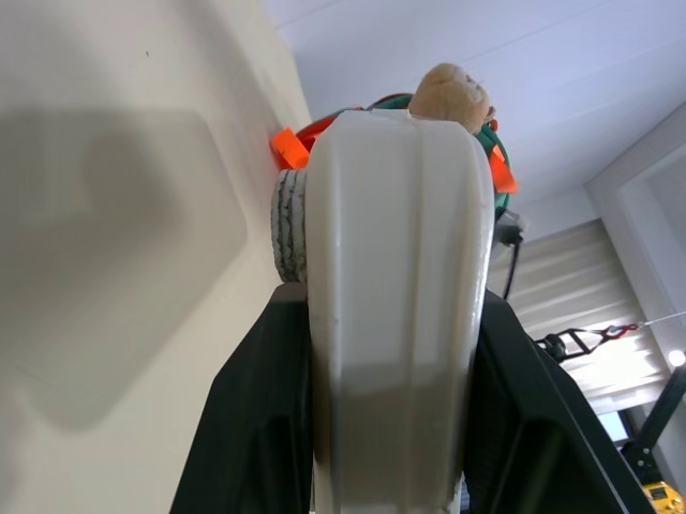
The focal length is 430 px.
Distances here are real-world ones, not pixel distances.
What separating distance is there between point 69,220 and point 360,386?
121mm

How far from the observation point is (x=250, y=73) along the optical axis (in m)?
0.380

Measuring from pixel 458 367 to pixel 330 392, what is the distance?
2.0 centimetres

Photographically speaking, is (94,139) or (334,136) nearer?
(334,136)

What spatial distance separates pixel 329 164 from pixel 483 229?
0.025 meters

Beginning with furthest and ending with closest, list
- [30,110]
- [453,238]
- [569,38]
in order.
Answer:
[569,38]
[30,110]
[453,238]

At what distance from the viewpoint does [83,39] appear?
6.52 inches

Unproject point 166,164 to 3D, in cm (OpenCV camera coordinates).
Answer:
(-8.3, -4.5, 19.8)

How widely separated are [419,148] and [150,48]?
0.203 metres

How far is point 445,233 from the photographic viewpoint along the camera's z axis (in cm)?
6.3

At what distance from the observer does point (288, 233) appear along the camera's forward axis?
8.0 cm

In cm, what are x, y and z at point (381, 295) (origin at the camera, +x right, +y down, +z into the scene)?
(0.6, 0.5, 6.3)

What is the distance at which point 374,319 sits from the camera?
63 mm

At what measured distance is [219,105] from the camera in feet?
0.930

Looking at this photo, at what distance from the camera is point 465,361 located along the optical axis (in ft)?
0.213

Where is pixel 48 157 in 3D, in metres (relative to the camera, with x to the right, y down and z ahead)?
(-0.096, -0.033, 0.136)

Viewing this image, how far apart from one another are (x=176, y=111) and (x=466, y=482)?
0.217 m

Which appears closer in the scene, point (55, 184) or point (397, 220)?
point (397, 220)

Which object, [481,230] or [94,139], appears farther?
[94,139]

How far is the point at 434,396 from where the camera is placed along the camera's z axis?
0.216 ft

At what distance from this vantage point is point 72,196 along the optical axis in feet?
0.463

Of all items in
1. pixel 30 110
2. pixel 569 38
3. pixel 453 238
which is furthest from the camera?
pixel 569 38

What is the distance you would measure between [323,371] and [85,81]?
0.160 meters
